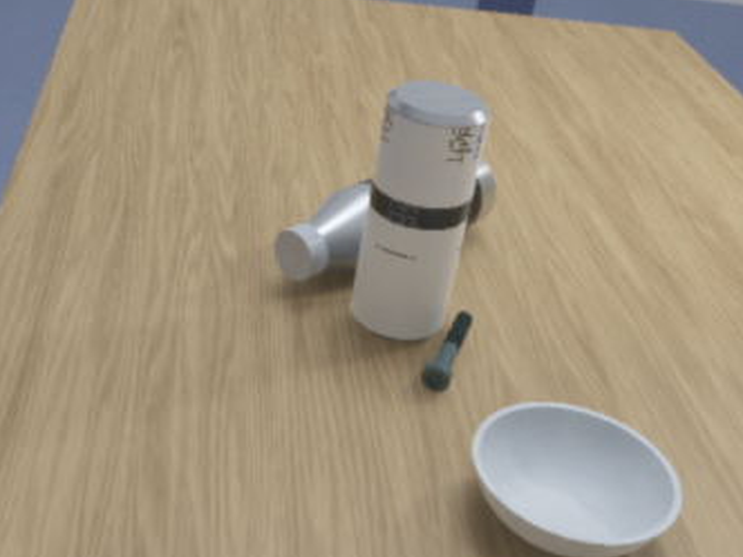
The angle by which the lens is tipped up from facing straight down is 59°.
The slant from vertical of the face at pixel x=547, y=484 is 88°.
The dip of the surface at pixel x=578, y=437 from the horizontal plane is 60°.
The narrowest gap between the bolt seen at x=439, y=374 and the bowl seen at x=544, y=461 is 2.0 inches.
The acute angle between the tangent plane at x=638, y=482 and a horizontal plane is 56°.
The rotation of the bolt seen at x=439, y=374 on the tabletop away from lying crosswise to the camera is 72°.
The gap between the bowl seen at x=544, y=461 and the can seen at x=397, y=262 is 3.6 inches.
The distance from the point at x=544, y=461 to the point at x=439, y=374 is 2.8 inches.
